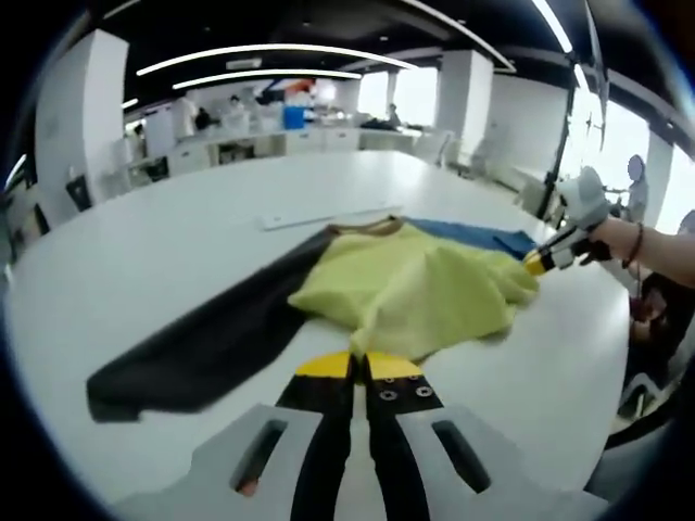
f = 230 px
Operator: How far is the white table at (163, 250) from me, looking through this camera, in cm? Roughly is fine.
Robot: around 29 cm
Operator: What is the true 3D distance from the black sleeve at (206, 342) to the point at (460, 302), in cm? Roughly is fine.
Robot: around 25 cm
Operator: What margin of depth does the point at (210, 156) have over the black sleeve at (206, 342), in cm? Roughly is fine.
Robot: around 162 cm
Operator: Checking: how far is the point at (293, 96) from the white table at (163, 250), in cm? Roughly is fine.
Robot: around 621 cm
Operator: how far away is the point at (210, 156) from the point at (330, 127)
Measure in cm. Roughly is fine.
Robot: around 130 cm
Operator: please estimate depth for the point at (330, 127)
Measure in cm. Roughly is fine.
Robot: around 219 cm
